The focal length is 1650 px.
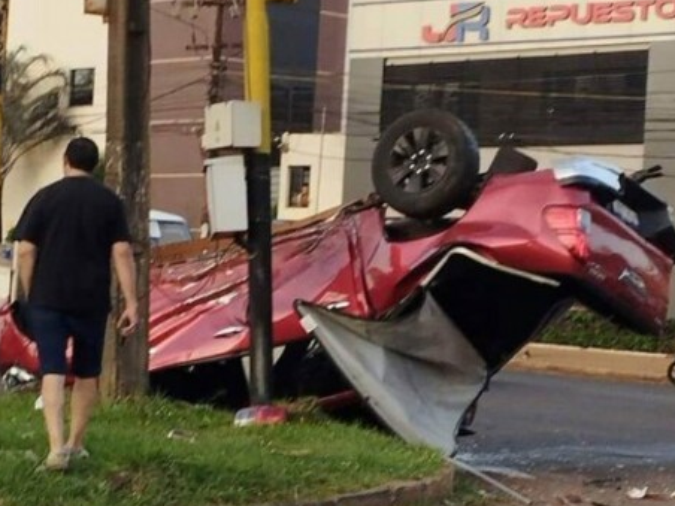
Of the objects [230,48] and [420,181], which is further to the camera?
[230,48]

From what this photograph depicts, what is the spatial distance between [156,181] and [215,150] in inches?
1461

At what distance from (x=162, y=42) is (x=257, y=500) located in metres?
40.0

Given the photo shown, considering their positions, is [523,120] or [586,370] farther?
[523,120]

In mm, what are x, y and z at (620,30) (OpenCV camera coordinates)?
(5819, -4575, 33879)

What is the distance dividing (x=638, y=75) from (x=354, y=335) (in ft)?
79.3

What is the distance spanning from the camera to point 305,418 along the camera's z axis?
36.5ft

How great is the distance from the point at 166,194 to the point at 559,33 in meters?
16.3

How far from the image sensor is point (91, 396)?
828 cm

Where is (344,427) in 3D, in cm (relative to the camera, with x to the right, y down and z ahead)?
(4, 116, 1096)

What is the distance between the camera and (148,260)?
11.2 m

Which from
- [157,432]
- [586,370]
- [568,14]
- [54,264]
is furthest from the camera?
[568,14]

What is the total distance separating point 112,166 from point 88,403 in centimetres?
329

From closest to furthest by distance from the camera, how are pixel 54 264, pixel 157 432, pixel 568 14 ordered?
pixel 54 264 < pixel 157 432 < pixel 568 14

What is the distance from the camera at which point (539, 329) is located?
12122 mm

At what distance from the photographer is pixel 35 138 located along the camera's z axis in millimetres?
47806

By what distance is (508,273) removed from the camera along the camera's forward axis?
35.8 ft

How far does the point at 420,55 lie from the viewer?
37350 mm

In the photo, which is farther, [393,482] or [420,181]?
[420,181]

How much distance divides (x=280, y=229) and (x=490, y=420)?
171 inches

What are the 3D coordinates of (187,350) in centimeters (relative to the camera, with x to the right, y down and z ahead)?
(-105, 68, 1149)

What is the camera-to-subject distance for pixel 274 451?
9601mm

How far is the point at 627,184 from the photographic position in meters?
11.3
